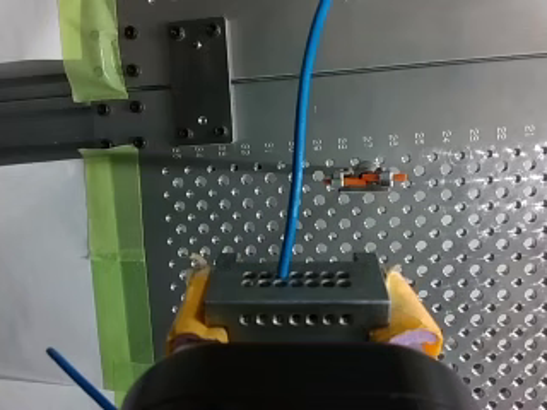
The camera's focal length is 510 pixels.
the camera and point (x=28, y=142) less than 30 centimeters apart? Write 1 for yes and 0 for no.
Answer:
0
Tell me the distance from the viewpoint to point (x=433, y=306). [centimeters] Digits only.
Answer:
41.1
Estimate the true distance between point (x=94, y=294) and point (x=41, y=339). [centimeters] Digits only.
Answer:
7.0
